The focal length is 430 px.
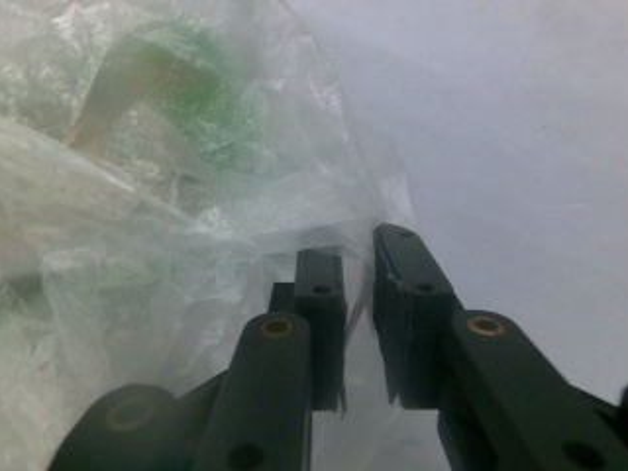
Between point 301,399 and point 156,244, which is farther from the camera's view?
point 156,244

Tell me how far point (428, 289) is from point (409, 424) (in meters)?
0.072

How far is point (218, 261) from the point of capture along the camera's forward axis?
14.9 centimetres

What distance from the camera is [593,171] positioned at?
0.168 metres

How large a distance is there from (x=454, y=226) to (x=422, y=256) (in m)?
0.082

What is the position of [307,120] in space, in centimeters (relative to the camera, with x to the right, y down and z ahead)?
(-0.3, -4.8, 17.7)

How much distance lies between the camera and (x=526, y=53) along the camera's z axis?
0.625 feet

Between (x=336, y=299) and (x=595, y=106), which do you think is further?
(x=595, y=106)

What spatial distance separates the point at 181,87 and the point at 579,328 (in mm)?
184

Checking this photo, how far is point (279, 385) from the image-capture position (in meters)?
0.057

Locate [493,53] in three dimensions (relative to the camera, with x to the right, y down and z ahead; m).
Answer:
(0.082, -0.082, 0.192)

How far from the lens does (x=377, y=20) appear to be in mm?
205

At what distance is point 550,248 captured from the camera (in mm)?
158

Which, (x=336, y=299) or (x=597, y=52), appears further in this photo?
(x=597, y=52)

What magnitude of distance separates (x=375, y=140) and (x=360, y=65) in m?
0.041

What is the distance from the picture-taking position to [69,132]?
18.4 cm

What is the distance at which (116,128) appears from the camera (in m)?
0.183
